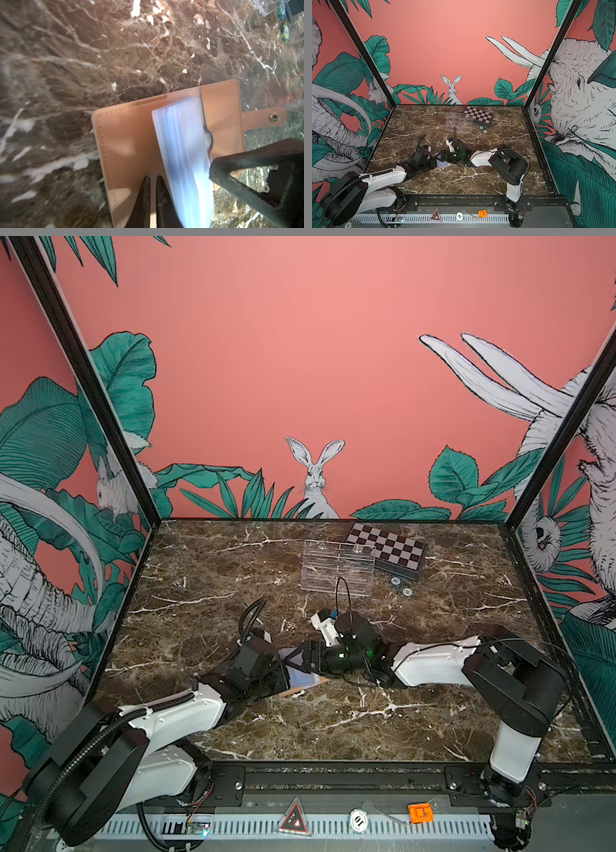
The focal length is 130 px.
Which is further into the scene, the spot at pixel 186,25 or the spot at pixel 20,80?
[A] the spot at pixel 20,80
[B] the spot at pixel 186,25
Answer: B
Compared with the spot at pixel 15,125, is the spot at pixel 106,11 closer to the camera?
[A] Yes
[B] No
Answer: B
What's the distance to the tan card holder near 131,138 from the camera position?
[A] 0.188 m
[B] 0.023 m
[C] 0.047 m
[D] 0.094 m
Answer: D
